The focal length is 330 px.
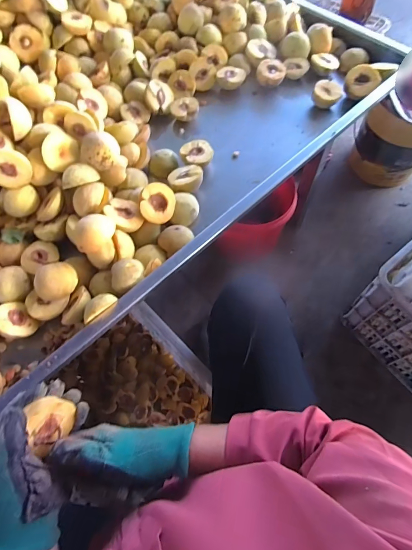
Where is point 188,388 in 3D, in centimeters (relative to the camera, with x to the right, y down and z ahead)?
(-4.3, 27.7, 80.3)

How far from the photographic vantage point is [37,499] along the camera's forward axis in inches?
13.39

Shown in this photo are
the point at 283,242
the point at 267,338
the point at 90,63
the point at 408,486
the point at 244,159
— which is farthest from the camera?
the point at 283,242

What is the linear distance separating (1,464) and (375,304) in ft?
2.555

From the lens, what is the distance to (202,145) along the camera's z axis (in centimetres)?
68.9

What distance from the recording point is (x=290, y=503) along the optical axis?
250 mm

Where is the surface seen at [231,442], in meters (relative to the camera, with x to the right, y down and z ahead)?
(0.029, 0.189, 0.371)

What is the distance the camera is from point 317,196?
1158 millimetres

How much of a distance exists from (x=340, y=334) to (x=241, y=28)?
33.58 inches

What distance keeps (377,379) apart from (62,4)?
1.227m

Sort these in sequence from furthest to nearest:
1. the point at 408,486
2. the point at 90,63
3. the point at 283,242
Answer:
the point at 283,242 > the point at 90,63 > the point at 408,486

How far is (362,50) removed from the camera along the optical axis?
80.8 cm

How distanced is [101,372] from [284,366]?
501 millimetres

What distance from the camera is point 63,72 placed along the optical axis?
0.766 metres

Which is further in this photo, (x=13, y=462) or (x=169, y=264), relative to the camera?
(x=169, y=264)

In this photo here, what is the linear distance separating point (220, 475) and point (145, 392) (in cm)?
46.0

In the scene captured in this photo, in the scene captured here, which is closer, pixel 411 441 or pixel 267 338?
pixel 267 338

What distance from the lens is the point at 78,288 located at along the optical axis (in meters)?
0.555

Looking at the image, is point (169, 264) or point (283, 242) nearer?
point (169, 264)

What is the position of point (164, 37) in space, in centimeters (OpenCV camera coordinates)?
(-10.5, -59.8, 82.8)

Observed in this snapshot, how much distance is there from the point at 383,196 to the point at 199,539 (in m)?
1.215

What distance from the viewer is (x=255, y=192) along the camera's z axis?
601 millimetres

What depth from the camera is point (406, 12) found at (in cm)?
182.3
